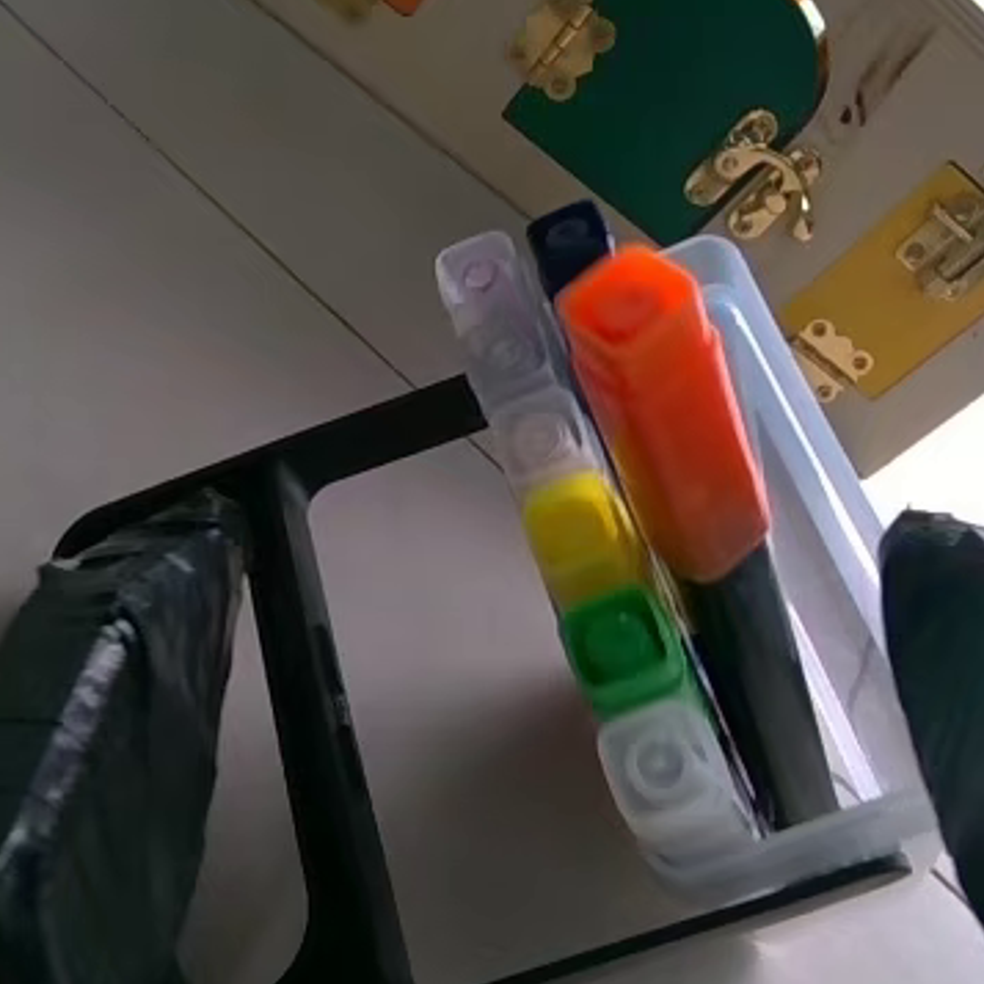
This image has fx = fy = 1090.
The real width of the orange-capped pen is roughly 12 millimeters.
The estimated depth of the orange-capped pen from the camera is 97 millimeters.
